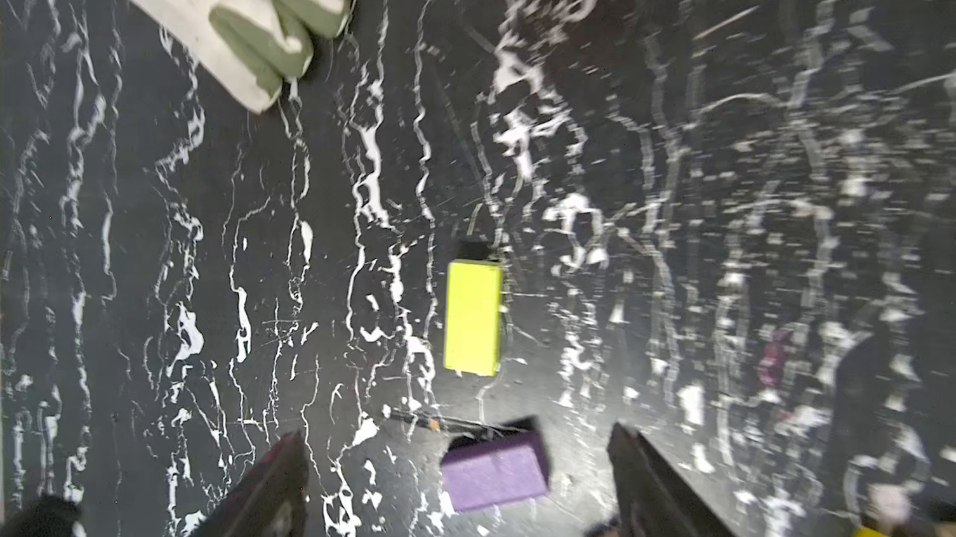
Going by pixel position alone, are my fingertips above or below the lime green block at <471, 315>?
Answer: Below.
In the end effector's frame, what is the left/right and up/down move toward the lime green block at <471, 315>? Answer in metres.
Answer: 0.002 right, then 0.074 down
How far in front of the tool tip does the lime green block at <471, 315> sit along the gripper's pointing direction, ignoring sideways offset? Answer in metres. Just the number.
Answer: 0.132
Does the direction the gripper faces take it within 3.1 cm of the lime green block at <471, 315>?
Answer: Nope.
